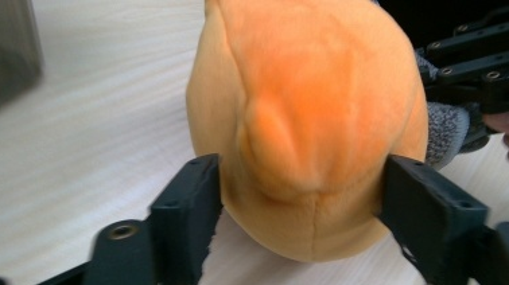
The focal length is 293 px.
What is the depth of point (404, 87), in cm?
9.5
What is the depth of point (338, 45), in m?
0.094
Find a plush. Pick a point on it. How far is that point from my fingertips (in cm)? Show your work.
Where the fingertips would meet: at (302, 180), depth ≈ 11.4 cm
Plush: at (307, 121), depth ≈ 9.7 cm
Forward = object depth − fingertip depth = 9.7 − 11.4 = -1.7 cm
Right of the fingertips ≈ 0.0 cm
Down from the fingertips ≈ -2.1 cm
Distance = √(forward² + right² + down²) = √((-1.7)² + 0.0² + (-2.1)²) = 2.7 cm
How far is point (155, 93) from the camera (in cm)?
22.3
